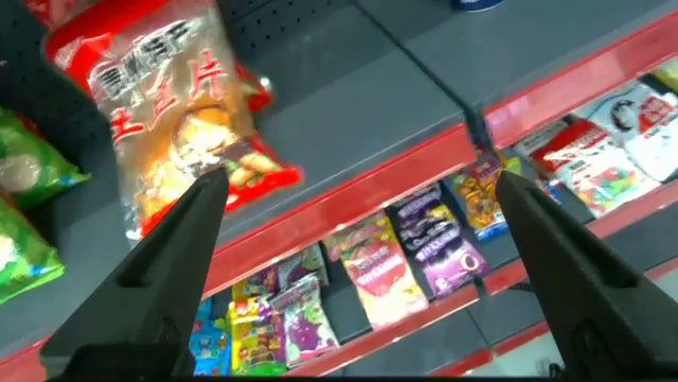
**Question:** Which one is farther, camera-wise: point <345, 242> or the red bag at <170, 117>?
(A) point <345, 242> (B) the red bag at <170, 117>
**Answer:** A

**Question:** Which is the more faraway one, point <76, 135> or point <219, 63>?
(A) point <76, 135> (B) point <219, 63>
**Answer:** A

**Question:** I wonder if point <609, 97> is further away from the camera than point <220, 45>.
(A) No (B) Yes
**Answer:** B

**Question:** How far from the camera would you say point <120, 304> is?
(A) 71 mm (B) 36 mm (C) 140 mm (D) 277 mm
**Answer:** A

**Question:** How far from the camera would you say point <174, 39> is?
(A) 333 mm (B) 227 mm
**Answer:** A

